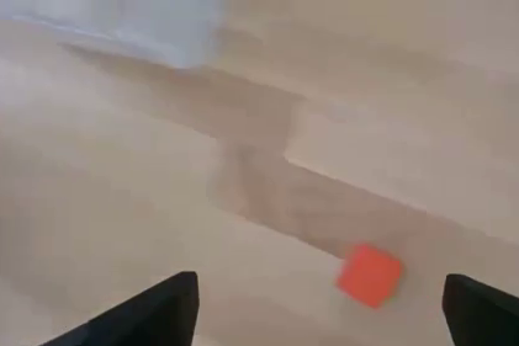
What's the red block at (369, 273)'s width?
3.7 cm
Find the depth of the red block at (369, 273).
25.8 cm
